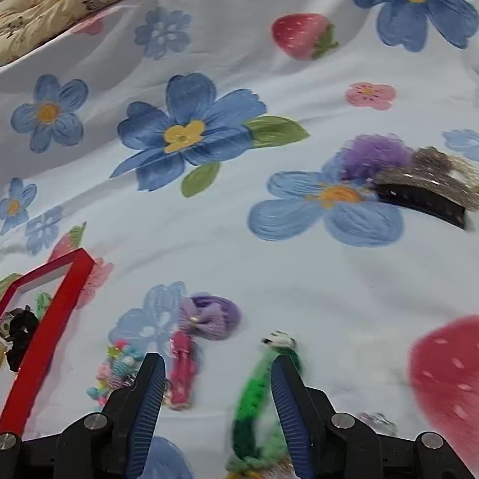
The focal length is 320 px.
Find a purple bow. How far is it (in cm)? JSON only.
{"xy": [209, 316], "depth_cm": 23.0}
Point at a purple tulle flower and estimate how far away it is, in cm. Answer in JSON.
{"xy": [368, 155], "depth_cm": 26.1}
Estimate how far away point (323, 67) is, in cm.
41.7
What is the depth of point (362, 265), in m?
0.212
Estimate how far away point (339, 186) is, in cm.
28.9
